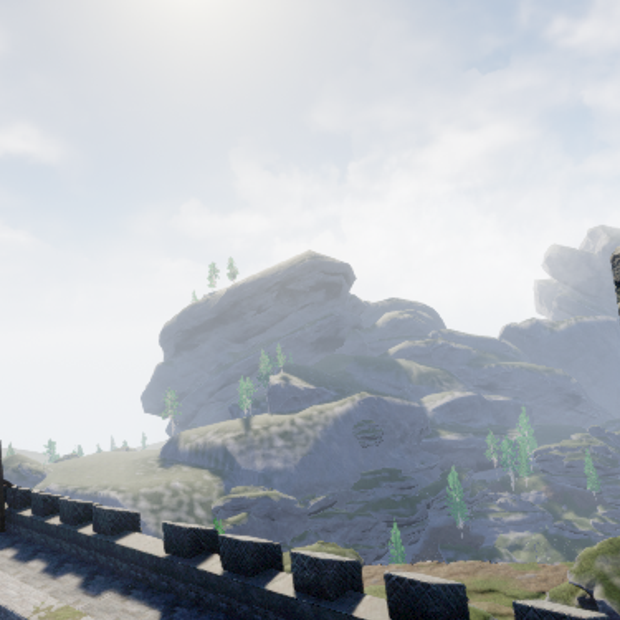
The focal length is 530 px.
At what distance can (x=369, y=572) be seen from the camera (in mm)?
62149

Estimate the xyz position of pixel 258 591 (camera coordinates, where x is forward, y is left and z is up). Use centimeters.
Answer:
(1454, 126, -740)

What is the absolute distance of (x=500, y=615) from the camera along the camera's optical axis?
45.6 meters

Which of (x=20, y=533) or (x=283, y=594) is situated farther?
(x=20, y=533)

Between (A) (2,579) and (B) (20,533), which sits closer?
(A) (2,579)

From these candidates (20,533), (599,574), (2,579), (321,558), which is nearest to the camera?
(321,558)

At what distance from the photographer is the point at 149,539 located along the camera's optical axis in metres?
19.6

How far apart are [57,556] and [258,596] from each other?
39.6 ft

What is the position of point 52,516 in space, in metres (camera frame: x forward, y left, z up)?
(24.64, 11.16, -8.99)

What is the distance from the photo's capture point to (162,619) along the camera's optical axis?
15.9 metres

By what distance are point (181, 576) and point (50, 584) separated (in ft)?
19.4

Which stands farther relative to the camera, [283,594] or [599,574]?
[599,574]

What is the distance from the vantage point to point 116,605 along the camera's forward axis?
17.2 metres

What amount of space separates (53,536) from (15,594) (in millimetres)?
7144

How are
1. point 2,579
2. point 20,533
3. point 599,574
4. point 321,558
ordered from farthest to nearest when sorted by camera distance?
point 599,574, point 20,533, point 2,579, point 321,558

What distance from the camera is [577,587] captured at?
44.5 meters

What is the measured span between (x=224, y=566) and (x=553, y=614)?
964 cm

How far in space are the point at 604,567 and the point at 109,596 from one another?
133ft

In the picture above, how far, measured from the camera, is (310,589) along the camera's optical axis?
1362 cm

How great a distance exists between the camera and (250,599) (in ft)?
48.5

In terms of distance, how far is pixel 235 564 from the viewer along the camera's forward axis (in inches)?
615

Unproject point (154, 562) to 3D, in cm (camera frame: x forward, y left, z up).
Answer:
(1806, 493, -816)

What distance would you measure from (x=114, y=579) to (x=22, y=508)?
10.4 meters
